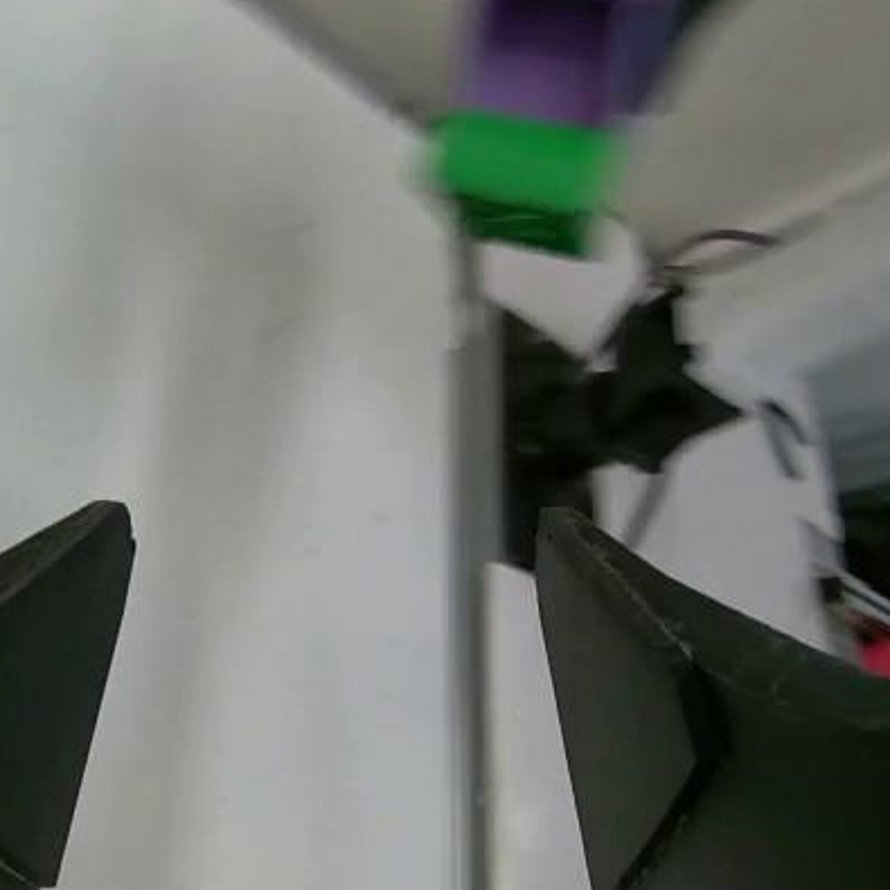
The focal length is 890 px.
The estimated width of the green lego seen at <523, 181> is 3.0 cm.
